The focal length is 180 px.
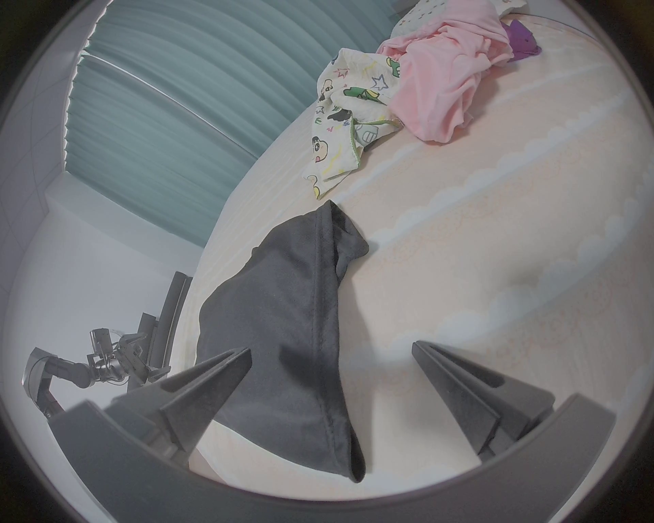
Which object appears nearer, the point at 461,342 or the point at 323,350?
the point at 461,342

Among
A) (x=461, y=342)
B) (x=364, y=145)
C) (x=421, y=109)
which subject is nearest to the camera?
(x=461, y=342)

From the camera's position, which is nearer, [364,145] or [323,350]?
[323,350]

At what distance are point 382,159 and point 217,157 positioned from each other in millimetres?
1765

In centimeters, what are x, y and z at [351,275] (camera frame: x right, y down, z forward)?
(1.9, 1.0, 13.0)

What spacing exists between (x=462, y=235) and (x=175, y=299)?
2.536 m

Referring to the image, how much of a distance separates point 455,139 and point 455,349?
157 millimetres

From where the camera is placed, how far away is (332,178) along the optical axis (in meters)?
0.198

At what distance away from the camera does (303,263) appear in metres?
0.143

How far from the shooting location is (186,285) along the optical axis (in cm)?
187.4

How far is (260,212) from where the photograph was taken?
1.215 ft

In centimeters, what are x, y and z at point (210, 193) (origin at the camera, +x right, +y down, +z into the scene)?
(-122.7, -72.3, 159.3)

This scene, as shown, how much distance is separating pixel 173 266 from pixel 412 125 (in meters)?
2.637

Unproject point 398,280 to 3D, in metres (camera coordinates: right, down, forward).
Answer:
(0.044, 0.011, 0.104)

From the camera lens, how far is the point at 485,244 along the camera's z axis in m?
0.074

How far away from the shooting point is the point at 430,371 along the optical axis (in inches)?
2.58

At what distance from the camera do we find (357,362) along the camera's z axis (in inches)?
3.88

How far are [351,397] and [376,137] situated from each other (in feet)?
0.763

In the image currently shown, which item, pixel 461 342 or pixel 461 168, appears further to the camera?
pixel 461 168

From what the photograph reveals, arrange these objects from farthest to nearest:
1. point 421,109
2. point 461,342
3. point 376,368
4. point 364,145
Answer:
1. point 364,145
2. point 421,109
3. point 376,368
4. point 461,342

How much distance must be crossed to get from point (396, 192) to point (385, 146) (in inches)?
3.08

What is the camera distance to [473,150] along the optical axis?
0.096 metres

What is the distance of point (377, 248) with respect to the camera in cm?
12.4
